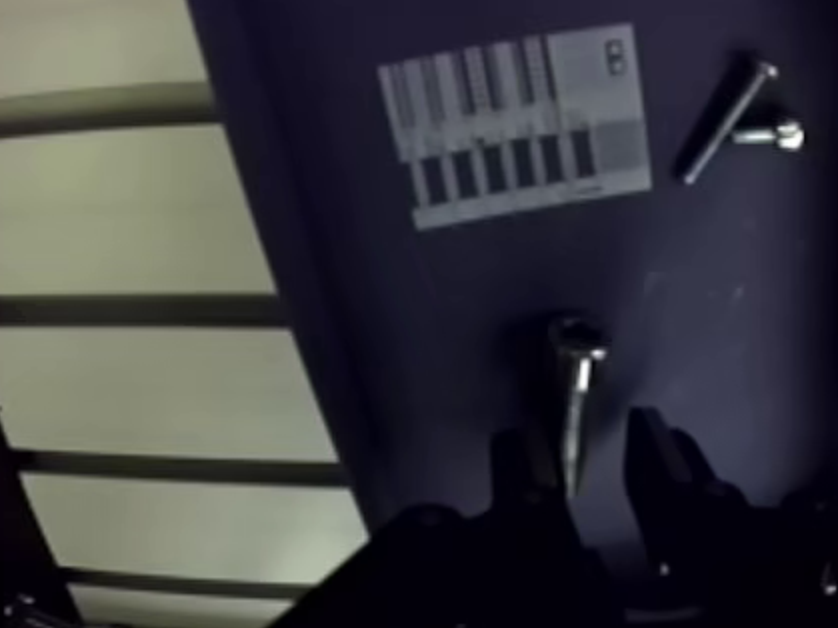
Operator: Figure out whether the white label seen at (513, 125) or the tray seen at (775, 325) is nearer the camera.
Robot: the white label
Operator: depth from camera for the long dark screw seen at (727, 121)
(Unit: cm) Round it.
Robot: 14cm
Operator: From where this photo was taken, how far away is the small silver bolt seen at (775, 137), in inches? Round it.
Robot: 6in
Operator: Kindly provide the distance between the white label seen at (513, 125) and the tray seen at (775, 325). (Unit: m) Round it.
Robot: 0.08m
